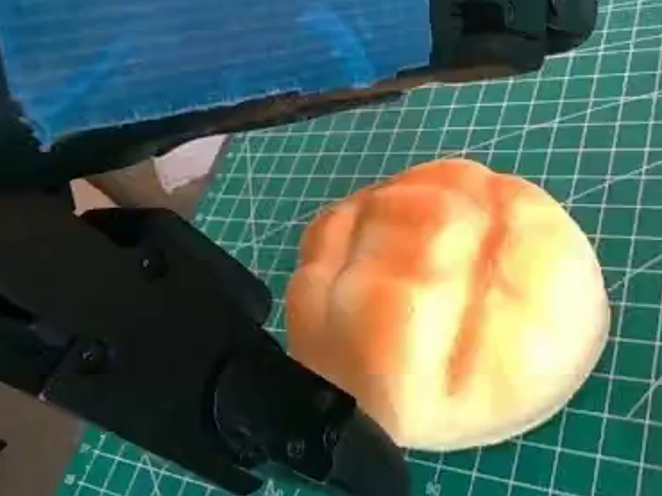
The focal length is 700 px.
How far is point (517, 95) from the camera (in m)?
0.235
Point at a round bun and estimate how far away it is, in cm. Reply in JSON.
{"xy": [449, 301], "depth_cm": 15.0}
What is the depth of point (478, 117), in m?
0.237
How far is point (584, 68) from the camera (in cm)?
23.0
